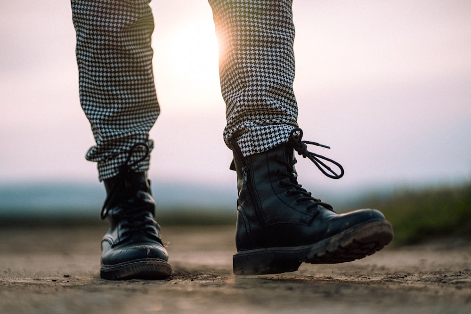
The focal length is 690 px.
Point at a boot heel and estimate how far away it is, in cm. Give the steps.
Location: (263, 263)
Edge pixels: (232, 262), (300, 263)
Apparent size = sqrt((300 - 232)^2 + (263 - 262)^2) = 68 px
Actual size: about 11.3 cm
Depth = focal length * actual size / apparent size = 690 * 11.3 / 68 = 114.7 cm
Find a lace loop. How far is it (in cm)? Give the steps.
Location: (122, 176)
Edge pixels: (100, 215), (143, 143)
Apparent size = sqrt((143 - 100)^2 + (215 - 143)^2) = 84 px
Actual size: about 16.2 cm
Depth = focal length * actual size / apparent size = 690 * 16.2 / 84 = 133.1 cm
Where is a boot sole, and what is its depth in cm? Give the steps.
Location: (315, 252)
Edge pixels: (233, 269), (392, 235)
Apparent size = sqrt((392 - 233)^2 + (269 - 235)^2) = 163 px
Actual size: about 25.2 cm
Depth = focal length * actual size / apparent size = 690 * 25.2 / 163 = 106.7 cm
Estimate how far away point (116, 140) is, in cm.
131.5
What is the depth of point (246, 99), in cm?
114.4
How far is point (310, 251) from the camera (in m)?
1.08
